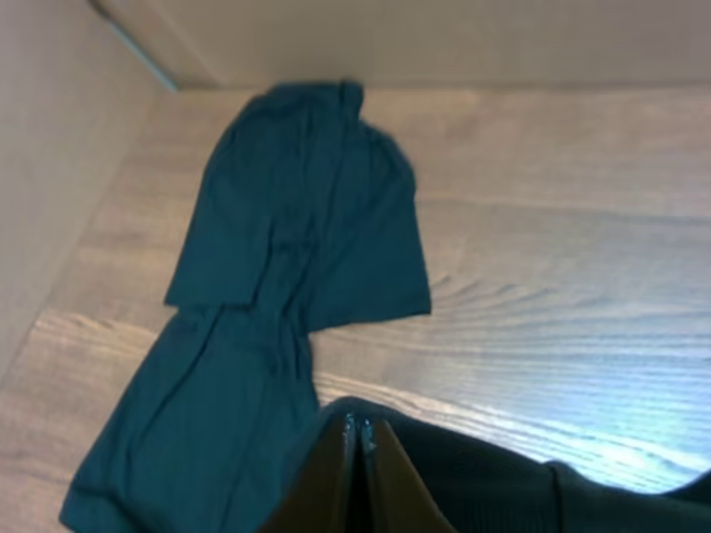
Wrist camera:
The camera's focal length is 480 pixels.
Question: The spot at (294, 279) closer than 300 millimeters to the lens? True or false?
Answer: false

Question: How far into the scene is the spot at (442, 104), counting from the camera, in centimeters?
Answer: It's about 58.6 centimeters away.

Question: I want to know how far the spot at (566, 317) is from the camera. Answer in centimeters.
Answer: Roughly 43.1 centimeters.

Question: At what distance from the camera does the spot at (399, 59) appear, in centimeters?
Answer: Its depth is about 57.3 centimeters.

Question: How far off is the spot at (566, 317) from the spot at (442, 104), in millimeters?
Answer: Roughly 301 millimeters in a straight line.

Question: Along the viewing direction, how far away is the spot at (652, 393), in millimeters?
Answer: 385 millimeters, roughly.

